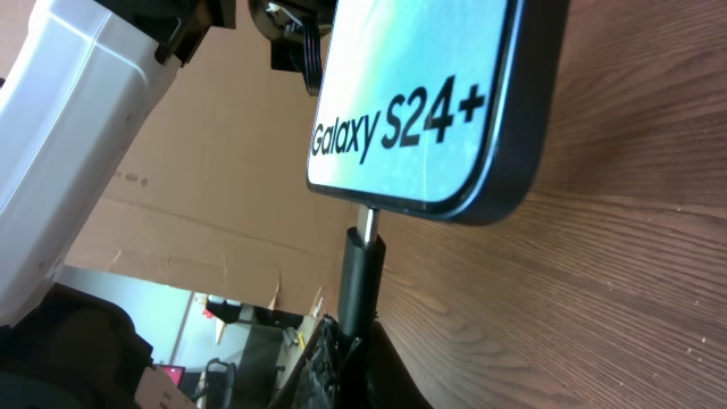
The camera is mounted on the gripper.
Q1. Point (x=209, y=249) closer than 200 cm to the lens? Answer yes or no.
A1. Yes

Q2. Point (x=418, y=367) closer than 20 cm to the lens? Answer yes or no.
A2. No

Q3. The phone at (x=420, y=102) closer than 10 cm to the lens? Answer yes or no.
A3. Yes

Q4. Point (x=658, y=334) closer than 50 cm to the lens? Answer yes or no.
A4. Yes

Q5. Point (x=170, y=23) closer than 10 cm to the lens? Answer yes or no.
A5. No

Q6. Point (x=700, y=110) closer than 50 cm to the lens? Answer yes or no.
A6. Yes

